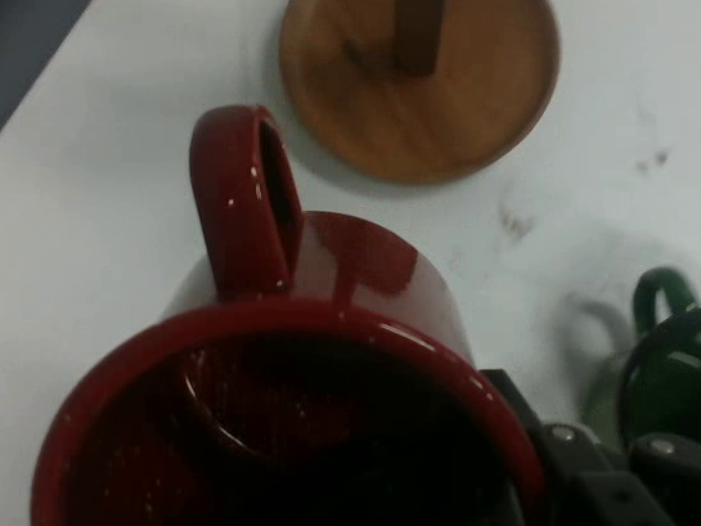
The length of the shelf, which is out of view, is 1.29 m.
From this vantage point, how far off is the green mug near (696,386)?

Its depth is about 12.4 inches.

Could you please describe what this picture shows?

A close view from above of a red mug on a white surface, with a round wooden base behind it and part of a green mug to the right, next to a black gripper.

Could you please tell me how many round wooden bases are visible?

There is one round wooden base.

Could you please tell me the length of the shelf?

1.29 m.

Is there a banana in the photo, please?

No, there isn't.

